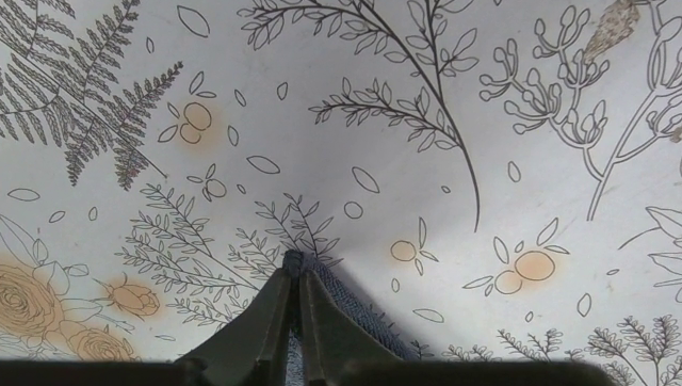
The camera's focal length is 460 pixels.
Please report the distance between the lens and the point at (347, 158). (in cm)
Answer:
14.0cm
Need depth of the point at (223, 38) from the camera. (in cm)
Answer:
12.6cm
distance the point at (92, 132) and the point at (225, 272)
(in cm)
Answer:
6.5cm
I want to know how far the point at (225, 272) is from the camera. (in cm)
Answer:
16.3cm
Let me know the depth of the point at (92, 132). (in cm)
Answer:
14.1cm
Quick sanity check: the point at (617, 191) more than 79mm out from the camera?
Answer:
Yes
